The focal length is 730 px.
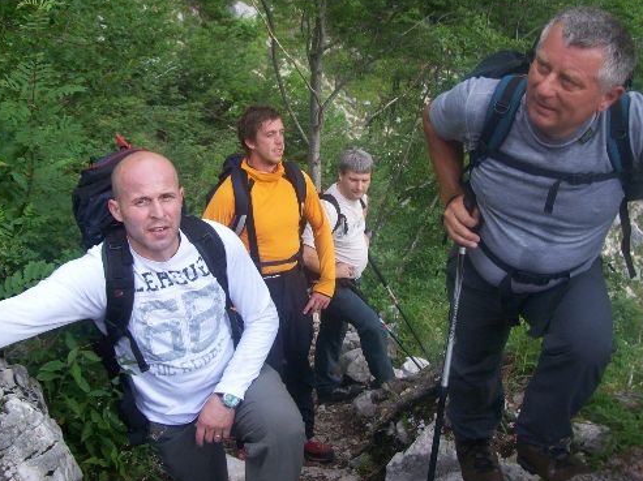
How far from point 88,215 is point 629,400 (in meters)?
2.87

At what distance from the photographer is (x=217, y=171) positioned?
32.5ft

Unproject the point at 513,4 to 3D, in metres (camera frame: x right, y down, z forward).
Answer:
(3.38, -4.16, 12.87)

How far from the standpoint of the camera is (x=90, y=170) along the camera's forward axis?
339cm

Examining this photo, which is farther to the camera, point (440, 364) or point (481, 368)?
point (440, 364)

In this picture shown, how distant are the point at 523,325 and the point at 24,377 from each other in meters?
3.49

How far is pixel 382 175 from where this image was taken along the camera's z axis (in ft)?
44.9

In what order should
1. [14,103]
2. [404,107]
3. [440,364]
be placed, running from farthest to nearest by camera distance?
[404,107], [440,364], [14,103]

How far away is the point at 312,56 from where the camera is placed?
38.3ft

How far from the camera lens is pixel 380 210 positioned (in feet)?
42.8

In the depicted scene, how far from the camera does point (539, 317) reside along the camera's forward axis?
3.10 meters

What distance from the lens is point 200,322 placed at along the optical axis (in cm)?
317

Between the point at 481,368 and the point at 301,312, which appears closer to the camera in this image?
the point at 481,368

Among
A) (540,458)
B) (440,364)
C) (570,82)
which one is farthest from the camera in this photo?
(440,364)

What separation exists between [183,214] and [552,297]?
173cm

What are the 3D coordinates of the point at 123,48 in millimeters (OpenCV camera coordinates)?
(-2066, -1998, 7501)

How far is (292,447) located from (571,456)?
122cm

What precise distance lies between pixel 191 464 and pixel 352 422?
10.2 ft

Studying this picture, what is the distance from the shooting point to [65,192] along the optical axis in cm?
406

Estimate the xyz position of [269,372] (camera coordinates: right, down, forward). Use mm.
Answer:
(-247, 622, 3479)

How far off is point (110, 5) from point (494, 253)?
5679mm

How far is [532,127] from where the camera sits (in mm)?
2851

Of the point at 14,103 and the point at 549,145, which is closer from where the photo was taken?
the point at 549,145
